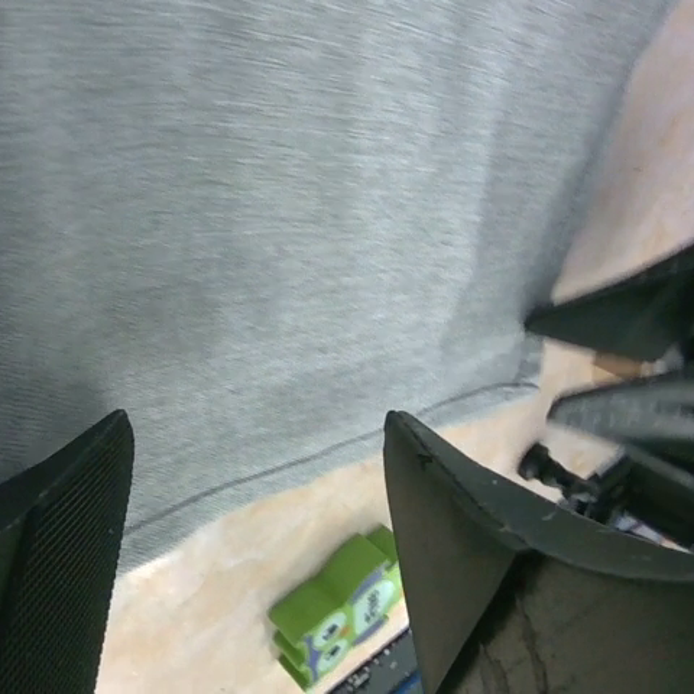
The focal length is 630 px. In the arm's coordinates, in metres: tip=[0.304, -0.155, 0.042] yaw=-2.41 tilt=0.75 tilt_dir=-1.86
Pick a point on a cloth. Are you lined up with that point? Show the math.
Cloth: pixel (246, 195)
Spot straight below the gripper: (197, 381)
Error right in the image ≈ 0.014 m
Error up in the image ≈ 0.048 m
Image right, in the arm's axes = (cos(yaw), sin(yaw)) = (cos(-2.41), sin(-2.41)) = (-0.744, -0.668)
Image up, in the arm's axes = (-sin(yaw), cos(yaw)) = (0.668, -0.744)
Move = error right × image right + error up × image up = 0.014 × (-0.744, -0.668) + 0.048 × (0.668, -0.744) = (0.022, -0.045) m
Goal = tip + move = (0.304, -0.155) + (0.022, -0.045) = (0.326, -0.200) m
Length of the move = √(0.022² + (-0.045)²) = 0.050 m
Lined up (within 0.02 m)? 0.050 ≥ 0.02, so no
